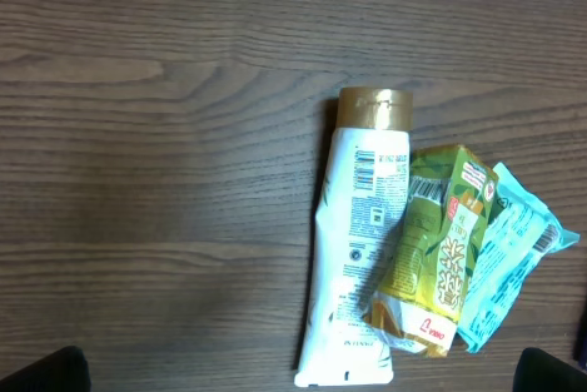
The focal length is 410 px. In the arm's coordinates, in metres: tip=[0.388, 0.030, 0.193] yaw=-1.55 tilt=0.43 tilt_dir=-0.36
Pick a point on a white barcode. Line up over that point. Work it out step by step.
White barcode: at (363, 157)
Spot straight below the gripper: (244, 258)
Offset right in the picture ≈ 0.071 m
Offset up in the picture ≈ 0.070 m
Picture right, in the arm's axes = (cos(yaw), sin(yaw)) = (cos(-1.55), sin(-1.55)) = (0.021, -1.000)
Picture up, in the arm's axes = (-sin(yaw), cos(yaw)) = (1.000, 0.021)
Move = offset right × picture right + offset up × picture up = 0.071 × (0.021, -1.000) + 0.070 × (1.000, 0.021) = (0.071, -0.070) m
New position = tip + move = (0.388, 0.030) + (0.071, -0.070) = (0.459, -0.040) m
Distance to move = √(0.071² + (-0.070)²) = 0.100 m
Lined up before the move (within 0.02 m)? 0.100 ≥ 0.02, so no
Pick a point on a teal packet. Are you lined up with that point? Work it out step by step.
Teal packet: at (527, 236)
Spot straight below the gripper: (244, 258)
Offset right in the picture ≈ 0.201 m
Offset up in the picture ≈ 0.019 m
Picture right, in the arm's axes = (cos(yaw), sin(yaw)) = (cos(-1.55), sin(-1.55)) = (0.021, -1.000)
Picture up, in the arm's axes = (-sin(yaw), cos(yaw)) = (1.000, 0.021)
Move = offset right × picture right + offset up × picture up = 0.201 × (0.021, -1.000) + 0.019 × (1.000, 0.021) = (0.023, -0.201) m
New position = tip + move = (0.388, 0.030) + (0.023, -0.201) = (0.411, -0.171) m
Distance to move = √(0.023² + (-0.201)²) = 0.202 m
Lined up (within 0.02 m)? 0.202 ≥ 0.02, so no
